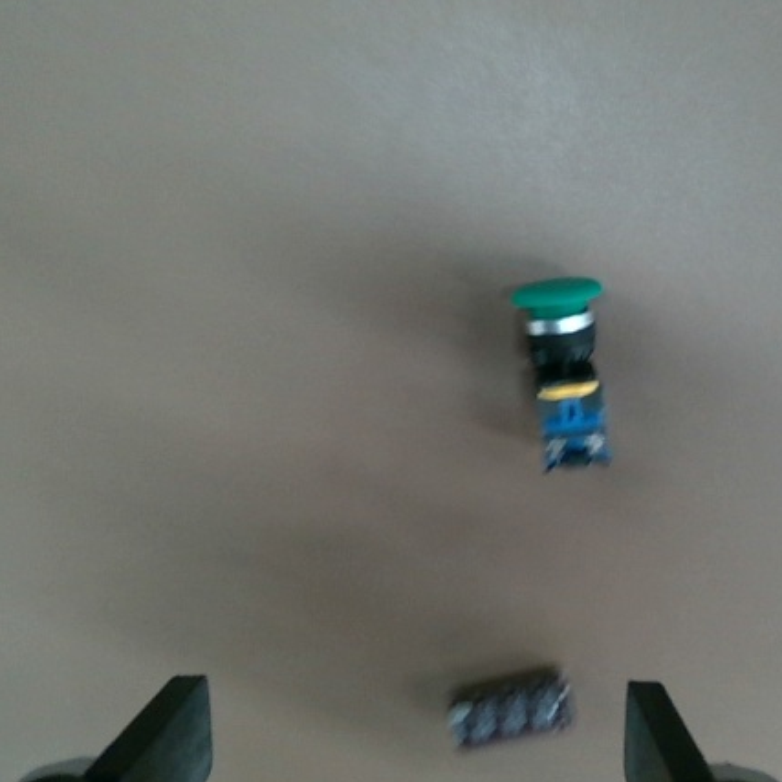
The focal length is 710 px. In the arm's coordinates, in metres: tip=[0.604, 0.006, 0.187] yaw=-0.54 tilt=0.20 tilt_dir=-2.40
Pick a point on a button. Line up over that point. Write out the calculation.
Button: pixel (559, 376)
Going straight down, the gripper lands at: (467, 444)
Gap right in the picture ~ 0.042 m
Gap up in the picture ~ 0.041 m
Picture right, in the arm's axes = (cos(yaw), sin(yaw)) = (cos(-0.54), sin(-0.54)) = (0.858, -0.514)
Picture up, in the arm's axes = (-sin(yaw), cos(yaw)) = (0.514, 0.858)
Move = gap right * picture right + gap up * picture up = 0.042 * (0.858, -0.514) + 0.041 * (0.514, 0.858) = (0.057, 0.014) m
Goal = tip + move = (0.604, 0.006) + (0.057, 0.014) = (0.661, 0.020) m
Distance to move = sqrt(0.057**2 + 0.014**2) = 0.059 m
Lined up before moving (within 0.02 m)? 0.059 >= 0.02, so no
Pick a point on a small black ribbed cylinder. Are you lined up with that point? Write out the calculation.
Small black ribbed cylinder: pixel (510, 711)
Going straight down, the gripper lands at: (467, 444)
Gap right in the picture ~ 0.022 m
Gap up in the picture ~ -0.140 m
Picture right, in the arm's axes = (cos(yaw), sin(yaw)) = (cos(-0.54), sin(-0.54)) = (0.858, -0.514)
Picture up, in the arm's axes = (-sin(yaw), cos(yaw)) = (0.514, 0.858)
Move = gap right * picture right + gap up * picture up = 0.022 * (0.858, -0.514) + (-0.140) * (0.514, 0.858) = (-0.053, -0.131) m
Goal = tip + move = (0.604, 0.006) + (-0.053, -0.131) = (0.551, -0.125) m
Distance to move = sqrt((-0.053)**2 + (-0.131)**2) = 0.141 m
Lined up (within 0.02 m)? 0.141 >= 0.02, so no
